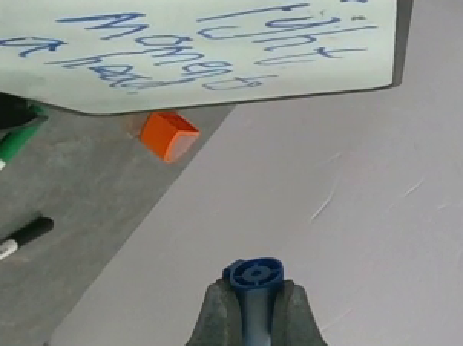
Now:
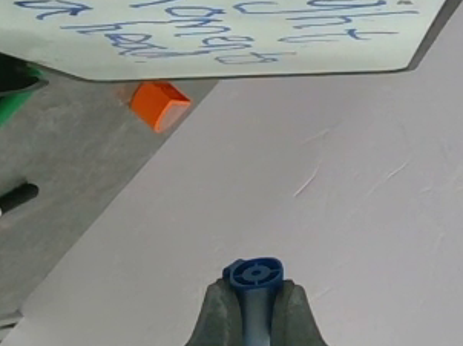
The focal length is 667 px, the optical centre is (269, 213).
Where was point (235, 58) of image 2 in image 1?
[221, 84]
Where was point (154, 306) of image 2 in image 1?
[177, 335]
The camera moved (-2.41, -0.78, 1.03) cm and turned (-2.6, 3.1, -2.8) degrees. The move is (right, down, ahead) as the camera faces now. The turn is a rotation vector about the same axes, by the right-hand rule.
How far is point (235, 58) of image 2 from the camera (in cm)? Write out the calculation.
In image 1: (221, 84)
Lens distortion: small
Without the rotation = (221, 84) rotated by (2.6, -3.1, 2.8) degrees = (191, 48)
Parallax in x = 191 - 235 = -44 px
Pixels from centre = 191 - 269 = -78 px
Depth = (focal length · move right - pixels from centre · move ahead) / parallax = (667 · (-2.41) - (-78) · 1.03) / (-44) = (-1607.47 - (-80.34)) / (-44) = -1527.13 / (-44) = 34.7 cm
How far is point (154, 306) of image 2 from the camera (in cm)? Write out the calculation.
In image 1: (177, 335)
Lens distortion: small
Without the rotation = (177, 335) rotated by (2.6, -3.1, 2.8) degrees = (136, 299)
Parallax in x = 136 - 154 = -18 px
Pixels from centre = 136 - 269 = -133 px
Depth = (focal length · move right - pixels from centre · move ahead) / parallax = (667 · (-2.41) - (-133) · 1.03) / (-18) = (-1607.47 - (-136.99)) / (-18) = -1470.48 / (-18) = 81.7 cm
